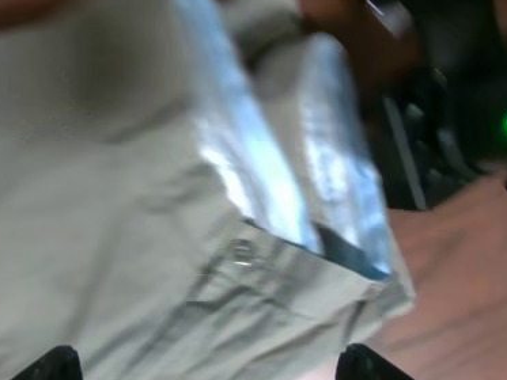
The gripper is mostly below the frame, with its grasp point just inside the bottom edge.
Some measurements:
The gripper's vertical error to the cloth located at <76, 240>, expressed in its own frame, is 2 in down.
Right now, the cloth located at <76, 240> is 7 in from the gripper tips.
